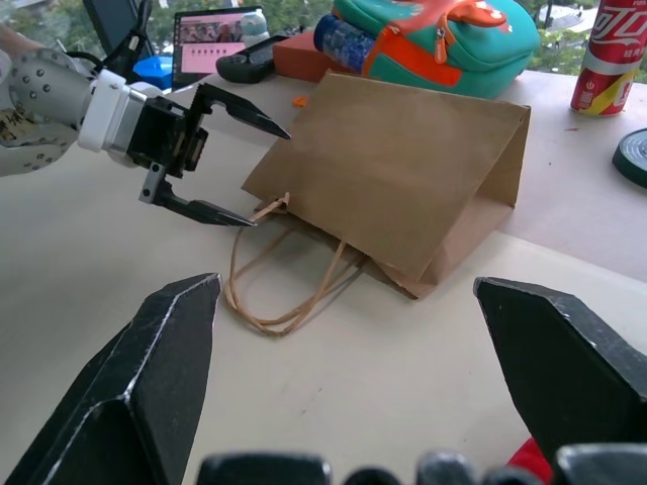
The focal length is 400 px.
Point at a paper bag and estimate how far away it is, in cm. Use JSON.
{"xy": [405, 172], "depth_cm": 30.1}
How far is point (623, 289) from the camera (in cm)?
27.5
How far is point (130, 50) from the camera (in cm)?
29.8
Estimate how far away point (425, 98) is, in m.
0.326
